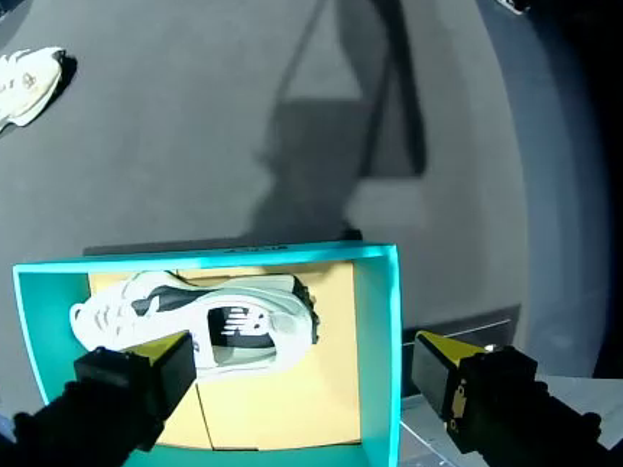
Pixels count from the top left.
Q1. How far away does pixel (531, 276) sit from the point where this was shot?
1) 381 millimeters
2) 182 millimeters
A1. 1)

Q2. Please compute the straight-line distance between pixel (565, 109) and pixel (375, 435).
1) 622 millimeters
2) 1173 millimeters
A2. 1)

Q3. From the camera, how far is pixel (375, 435)?
1) 1312 millimeters
2) 281 millimeters
3) 607 millimeters
4) 2832 millimeters
A3. 2)

Q4. Depth to pixel (565, 109), please.
1) 237 millimeters
2) 389 millimeters
A4. 2)

Q5. Is it the case that pixel (464, 441) is closer to the camera than pixel (409, 289)?
1) Yes
2) No
A5. 1)

